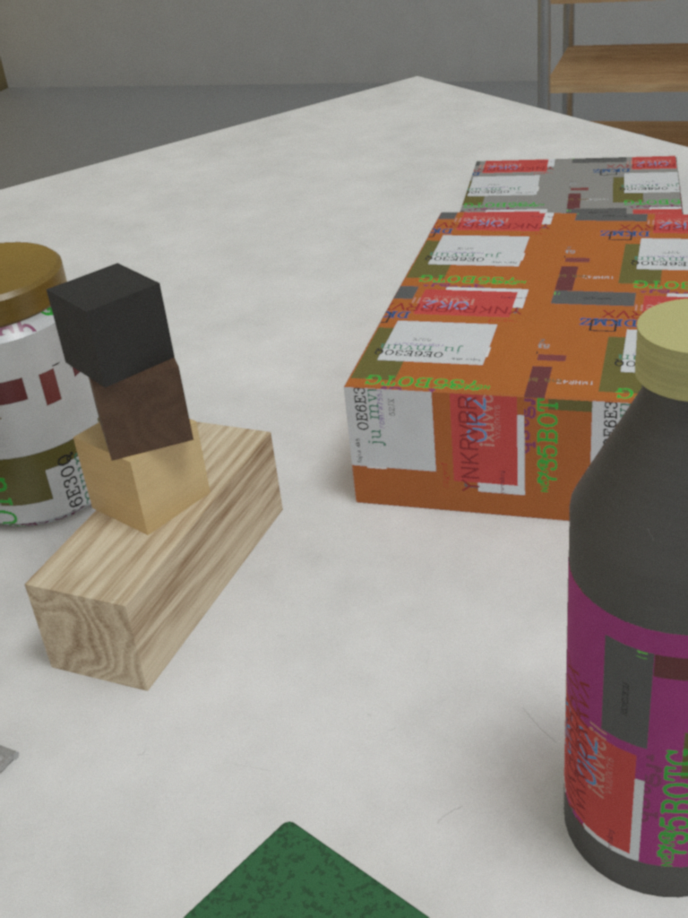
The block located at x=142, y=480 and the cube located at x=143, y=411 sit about 29 millimetres from each other.
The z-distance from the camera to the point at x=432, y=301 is 563 millimetres.
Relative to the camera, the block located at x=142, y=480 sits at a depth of 439 millimetres.
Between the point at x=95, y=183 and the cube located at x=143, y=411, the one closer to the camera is the cube located at x=143, y=411.
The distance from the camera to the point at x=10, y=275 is 498 millimetres.
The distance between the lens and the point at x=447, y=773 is 389 millimetres.
